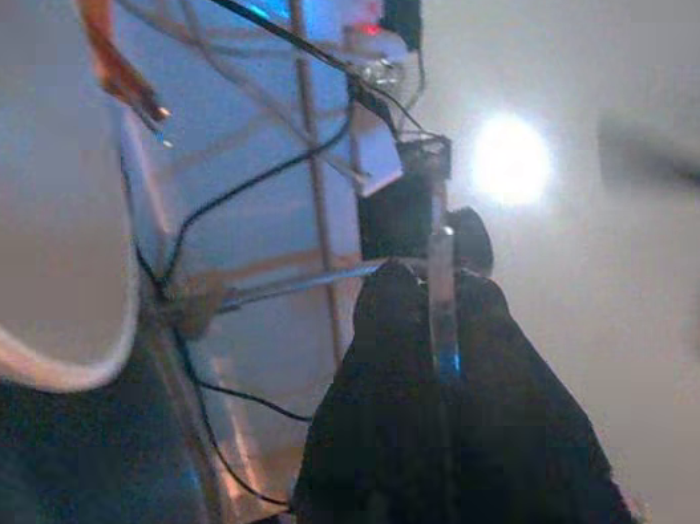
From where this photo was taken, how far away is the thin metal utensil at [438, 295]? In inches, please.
3.1 inches.

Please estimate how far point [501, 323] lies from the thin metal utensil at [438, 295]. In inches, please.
0.4 inches.

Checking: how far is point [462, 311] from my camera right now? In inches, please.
3.1 inches.

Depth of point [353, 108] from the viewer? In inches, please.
20.3 inches.

